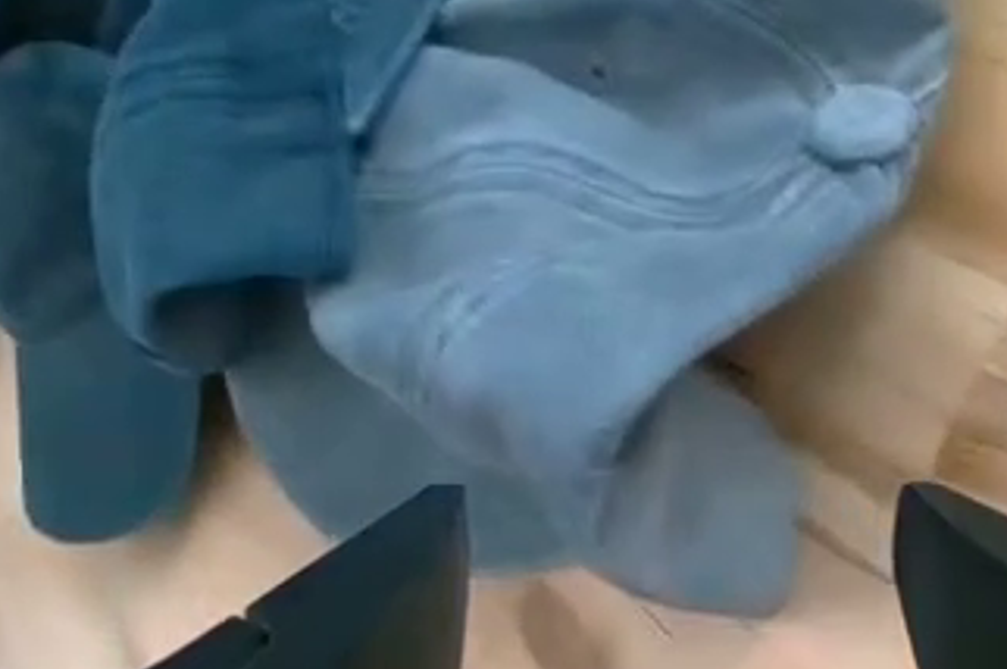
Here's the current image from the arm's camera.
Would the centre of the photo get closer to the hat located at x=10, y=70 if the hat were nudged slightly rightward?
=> yes
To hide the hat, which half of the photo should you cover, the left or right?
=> left
